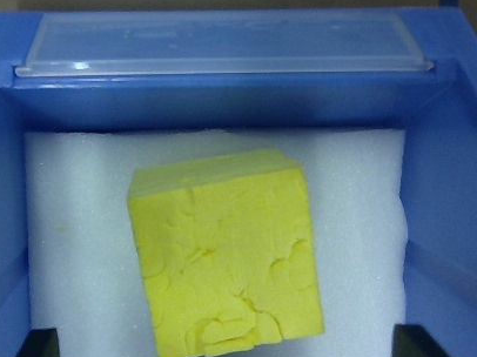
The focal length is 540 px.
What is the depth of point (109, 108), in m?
0.22
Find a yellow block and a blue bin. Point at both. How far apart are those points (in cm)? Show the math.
Yellow block: at (221, 223), depth ≈ 18.3 cm
Blue bin: at (409, 68), depth ≈ 19.9 cm
Gap across the image ≈ 8.9 cm
Depth gap = 19.9 - 18.3 = 1.6 cm
Straight-line distance = √(gap across the image² + depth gap²) = √(8.9² + 1.6²) = 9.0 cm
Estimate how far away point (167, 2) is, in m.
0.26
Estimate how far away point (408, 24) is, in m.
0.21
